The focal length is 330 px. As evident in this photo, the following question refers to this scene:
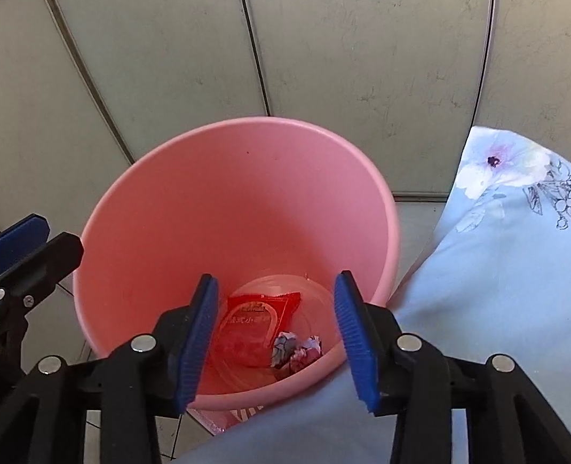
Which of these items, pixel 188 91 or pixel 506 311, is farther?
pixel 188 91

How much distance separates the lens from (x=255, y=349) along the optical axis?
34.6cm

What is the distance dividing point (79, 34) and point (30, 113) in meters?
0.185

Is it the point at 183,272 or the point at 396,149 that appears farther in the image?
the point at 396,149

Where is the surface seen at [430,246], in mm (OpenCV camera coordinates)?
(98, 11, 207)

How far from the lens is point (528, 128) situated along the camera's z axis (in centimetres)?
50.3

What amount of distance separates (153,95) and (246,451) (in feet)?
2.077

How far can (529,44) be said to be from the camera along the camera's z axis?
367 millimetres

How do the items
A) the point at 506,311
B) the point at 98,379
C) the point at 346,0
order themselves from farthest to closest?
1. the point at 346,0
2. the point at 506,311
3. the point at 98,379

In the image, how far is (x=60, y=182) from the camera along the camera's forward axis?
0.528 m

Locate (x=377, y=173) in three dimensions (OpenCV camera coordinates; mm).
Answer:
(60, -37, 206)

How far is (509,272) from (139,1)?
60.7 cm

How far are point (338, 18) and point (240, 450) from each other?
1.709 feet

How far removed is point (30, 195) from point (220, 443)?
1.810ft

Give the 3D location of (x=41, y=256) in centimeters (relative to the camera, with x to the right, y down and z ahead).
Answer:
(-10.1, 1.3, 11.0)

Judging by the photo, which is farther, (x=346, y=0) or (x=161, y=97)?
(x=161, y=97)

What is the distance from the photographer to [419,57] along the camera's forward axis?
1.465 ft

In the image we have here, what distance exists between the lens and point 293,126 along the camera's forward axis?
25.1 centimetres

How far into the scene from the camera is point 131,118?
63.5cm

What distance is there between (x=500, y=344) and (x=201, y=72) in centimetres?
58.1

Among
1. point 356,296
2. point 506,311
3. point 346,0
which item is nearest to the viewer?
point 356,296

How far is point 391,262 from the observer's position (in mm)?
168

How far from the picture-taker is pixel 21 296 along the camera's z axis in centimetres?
9.5
